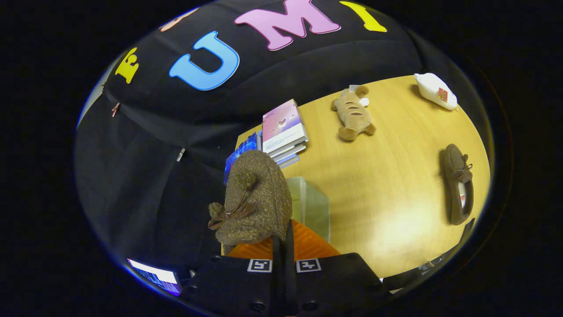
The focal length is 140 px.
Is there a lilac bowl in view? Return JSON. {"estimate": false}
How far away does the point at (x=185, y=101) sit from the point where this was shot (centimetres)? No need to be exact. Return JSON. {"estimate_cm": 57}
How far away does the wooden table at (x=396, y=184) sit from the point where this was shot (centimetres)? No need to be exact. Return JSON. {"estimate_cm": 29}
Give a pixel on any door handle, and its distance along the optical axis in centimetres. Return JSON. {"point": null, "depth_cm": null}
